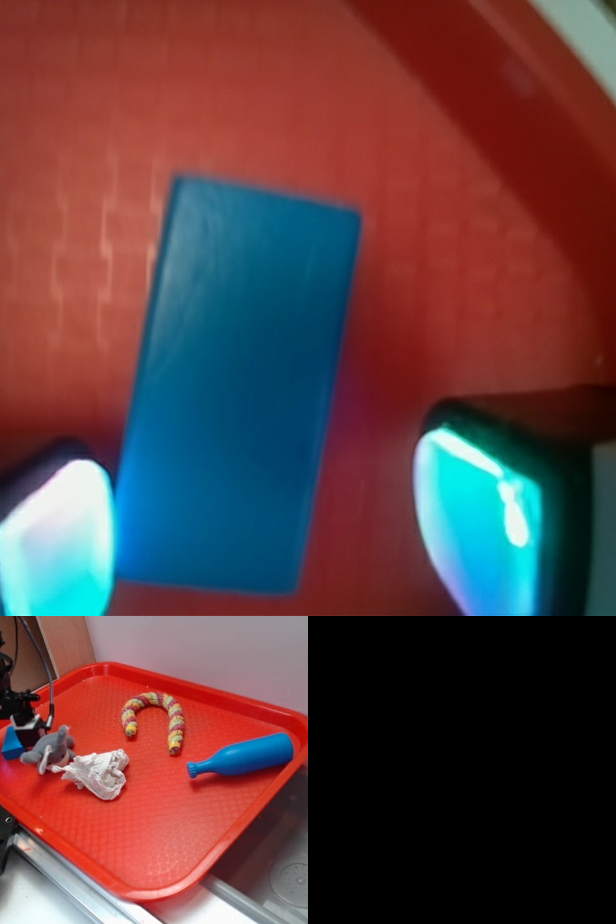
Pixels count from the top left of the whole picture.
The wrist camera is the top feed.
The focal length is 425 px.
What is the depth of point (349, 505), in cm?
9.9
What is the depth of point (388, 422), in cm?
10.0
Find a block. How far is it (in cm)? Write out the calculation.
Position in the image: (240, 386)
Endpoints: (198, 587), (267, 191)
Apparent span = sqrt((267 - 198)^2 + (587 - 191)^2) = 402 px
True span: about 7.9 cm
Distance = focal length * true span / apparent span = 425 * 7.9 / 402 = 8.4 cm
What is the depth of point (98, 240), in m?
0.096
